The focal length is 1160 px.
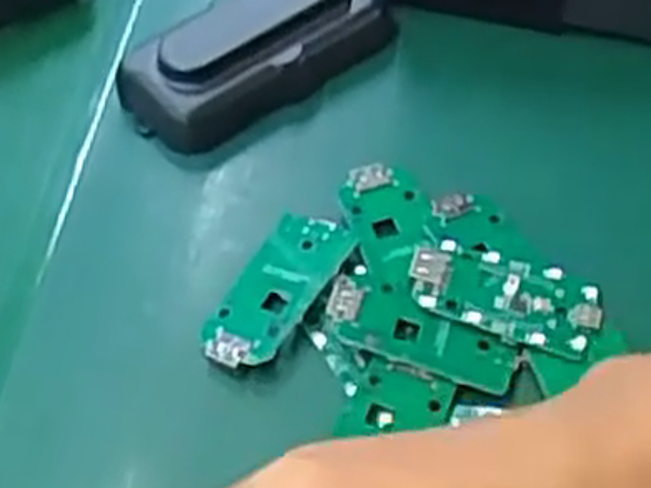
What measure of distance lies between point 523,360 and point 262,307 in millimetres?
89

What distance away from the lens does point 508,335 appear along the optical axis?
38.2 cm

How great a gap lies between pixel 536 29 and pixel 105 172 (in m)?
0.181

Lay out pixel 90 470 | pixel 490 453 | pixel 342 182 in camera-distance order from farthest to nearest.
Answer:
pixel 342 182, pixel 90 470, pixel 490 453

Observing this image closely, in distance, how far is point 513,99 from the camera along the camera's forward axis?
45.0 centimetres

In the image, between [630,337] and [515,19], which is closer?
[630,337]

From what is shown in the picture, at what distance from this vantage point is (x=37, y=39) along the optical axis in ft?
1.659

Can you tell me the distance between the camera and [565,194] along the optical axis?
1.373ft

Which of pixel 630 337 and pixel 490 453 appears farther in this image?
pixel 630 337

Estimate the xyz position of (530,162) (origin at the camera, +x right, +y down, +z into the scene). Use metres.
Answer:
(0.076, -0.030, 0.426)

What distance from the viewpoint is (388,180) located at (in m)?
0.422

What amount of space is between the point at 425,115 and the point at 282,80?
56 mm

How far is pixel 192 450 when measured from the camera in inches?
14.77

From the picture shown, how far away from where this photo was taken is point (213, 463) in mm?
374

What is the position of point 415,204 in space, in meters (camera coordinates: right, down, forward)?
(0.032, -0.014, 0.416)

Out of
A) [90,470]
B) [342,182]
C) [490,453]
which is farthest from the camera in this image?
[342,182]

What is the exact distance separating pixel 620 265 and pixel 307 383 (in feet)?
0.378

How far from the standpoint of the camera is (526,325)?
383mm

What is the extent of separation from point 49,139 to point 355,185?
130mm

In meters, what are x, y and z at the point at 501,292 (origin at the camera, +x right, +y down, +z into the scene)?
(0.060, 0.016, 0.390)

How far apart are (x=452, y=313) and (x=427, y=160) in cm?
6.7

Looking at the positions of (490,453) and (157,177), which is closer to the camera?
(490,453)

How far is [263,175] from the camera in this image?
1.404 feet
